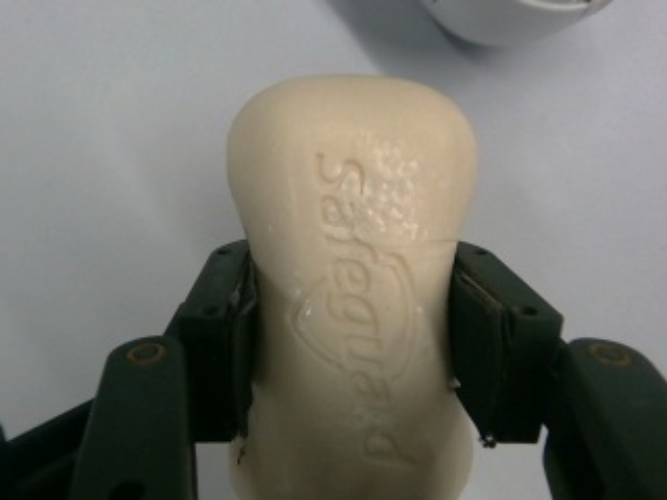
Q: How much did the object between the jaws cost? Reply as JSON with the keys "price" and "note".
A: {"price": null, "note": "The price can't be told from the photo."}
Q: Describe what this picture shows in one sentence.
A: A gripper's two dark jaws hold a bar of soap embossed with "Safeguard" above a plain, pale surface, with part of a white rounded object at the top right.
Q: How far would I have to move to get from the point at (505, 19) to the spot at pixel (474, 65) in a straight line?
A: 0.037m.
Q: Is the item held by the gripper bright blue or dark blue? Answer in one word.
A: Cream
